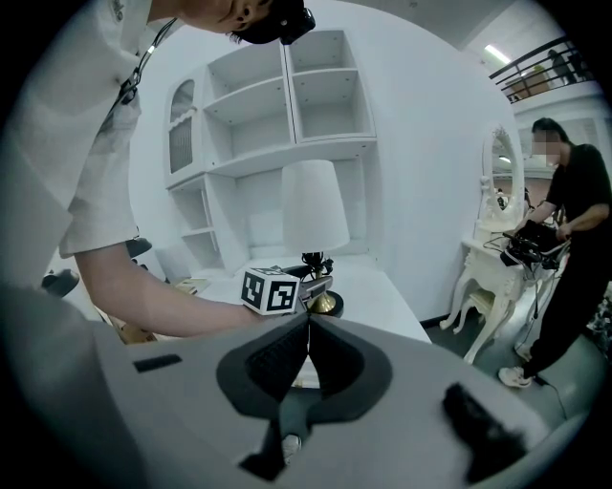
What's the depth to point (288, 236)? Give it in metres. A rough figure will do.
Close to 0.29 metres.
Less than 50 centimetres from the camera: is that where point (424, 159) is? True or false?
False
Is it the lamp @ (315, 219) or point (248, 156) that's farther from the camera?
Point (248, 156) is further.
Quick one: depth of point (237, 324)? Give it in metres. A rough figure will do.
Somewhere near 0.20 metres.
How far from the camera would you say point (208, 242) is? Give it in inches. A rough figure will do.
I'd say 33 inches.
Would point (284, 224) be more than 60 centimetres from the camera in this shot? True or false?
False
